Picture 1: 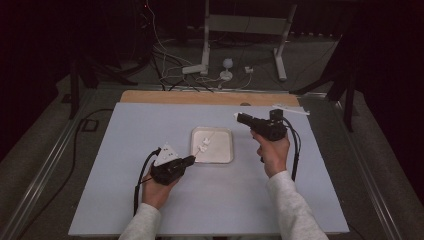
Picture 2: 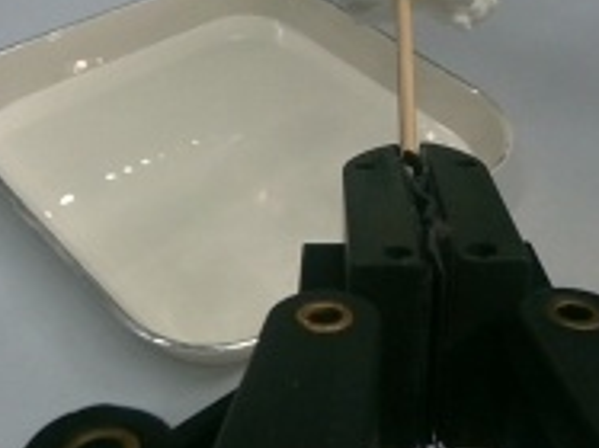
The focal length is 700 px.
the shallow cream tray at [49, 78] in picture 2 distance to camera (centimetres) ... 26
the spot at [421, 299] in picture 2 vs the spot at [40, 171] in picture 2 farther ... spot at [40, 171] in picture 2
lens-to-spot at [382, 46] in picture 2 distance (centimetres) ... 27
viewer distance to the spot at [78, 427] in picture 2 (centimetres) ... 6
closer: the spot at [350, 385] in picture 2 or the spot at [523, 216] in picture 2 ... spot at [350, 385] in picture 2
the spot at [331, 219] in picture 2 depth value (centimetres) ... 23
